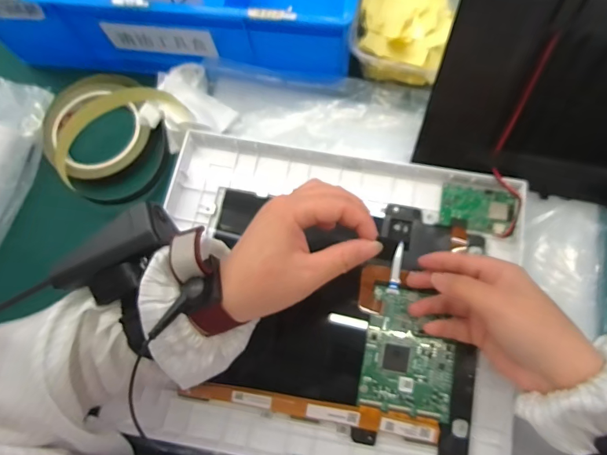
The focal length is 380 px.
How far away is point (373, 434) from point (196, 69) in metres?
0.361

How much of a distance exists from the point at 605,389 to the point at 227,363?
22.0 centimetres

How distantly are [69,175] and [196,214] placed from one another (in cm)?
12.5

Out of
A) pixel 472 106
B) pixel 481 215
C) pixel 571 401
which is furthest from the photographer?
pixel 481 215

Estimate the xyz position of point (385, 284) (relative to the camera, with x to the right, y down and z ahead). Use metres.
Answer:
(0.069, 0.048, 0.314)

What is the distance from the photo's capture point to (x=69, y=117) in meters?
0.387

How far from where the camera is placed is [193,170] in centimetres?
36.8

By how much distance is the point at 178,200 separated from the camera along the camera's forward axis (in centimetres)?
35.6

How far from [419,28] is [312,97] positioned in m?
0.120

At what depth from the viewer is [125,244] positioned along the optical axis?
0.227 meters

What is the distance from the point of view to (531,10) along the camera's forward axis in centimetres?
23.0

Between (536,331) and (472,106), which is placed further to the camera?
(472,106)

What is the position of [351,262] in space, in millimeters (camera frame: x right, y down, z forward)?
(30, 22, 234)

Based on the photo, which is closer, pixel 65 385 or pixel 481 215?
pixel 65 385

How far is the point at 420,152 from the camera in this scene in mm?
326

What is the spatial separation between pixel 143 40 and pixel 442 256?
0.328 metres

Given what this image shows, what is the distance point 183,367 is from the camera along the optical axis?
23.0cm

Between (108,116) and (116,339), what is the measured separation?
0.250m

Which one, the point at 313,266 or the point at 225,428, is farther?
the point at 225,428

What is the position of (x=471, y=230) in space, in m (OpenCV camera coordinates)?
(0.147, 0.003, 0.322)

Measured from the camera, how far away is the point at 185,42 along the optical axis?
370mm

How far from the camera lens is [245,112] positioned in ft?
1.249

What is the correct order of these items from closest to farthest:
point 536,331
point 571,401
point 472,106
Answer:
point 571,401, point 536,331, point 472,106
